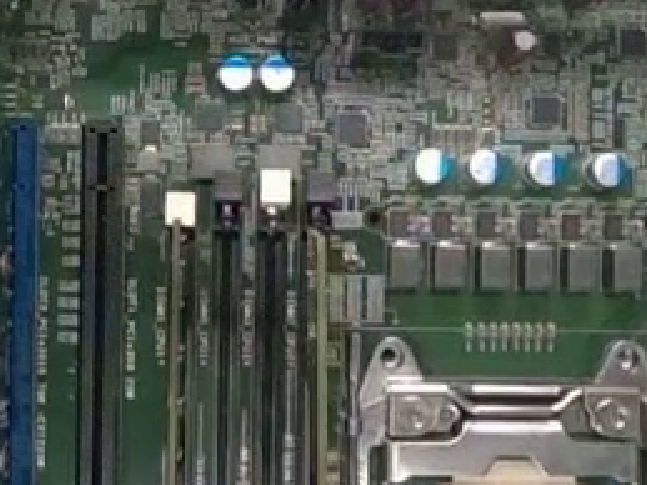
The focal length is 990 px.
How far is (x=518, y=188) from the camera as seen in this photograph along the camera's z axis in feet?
0.779

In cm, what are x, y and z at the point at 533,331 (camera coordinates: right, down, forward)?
(4.9, 2.1, 23.9)

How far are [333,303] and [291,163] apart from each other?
3.5 cm

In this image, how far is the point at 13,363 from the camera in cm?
21.7

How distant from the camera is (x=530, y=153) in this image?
232 millimetres

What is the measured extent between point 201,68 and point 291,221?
0.042m

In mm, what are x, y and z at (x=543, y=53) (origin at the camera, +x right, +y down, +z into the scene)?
(52, -45, 237)

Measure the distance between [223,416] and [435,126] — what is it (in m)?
0.084

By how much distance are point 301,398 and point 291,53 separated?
0.264 feet

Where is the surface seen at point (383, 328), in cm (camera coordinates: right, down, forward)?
(1.4, 2.0, 23.6)

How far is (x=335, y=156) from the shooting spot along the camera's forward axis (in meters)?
0.234

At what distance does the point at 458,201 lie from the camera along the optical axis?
23.6 cm

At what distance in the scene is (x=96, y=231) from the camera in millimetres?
226

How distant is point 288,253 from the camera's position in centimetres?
23.1

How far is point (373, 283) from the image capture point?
9.26 inches

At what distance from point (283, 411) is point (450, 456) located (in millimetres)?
40

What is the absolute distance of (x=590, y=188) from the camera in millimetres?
239

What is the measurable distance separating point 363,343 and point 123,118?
7.7 centimetres
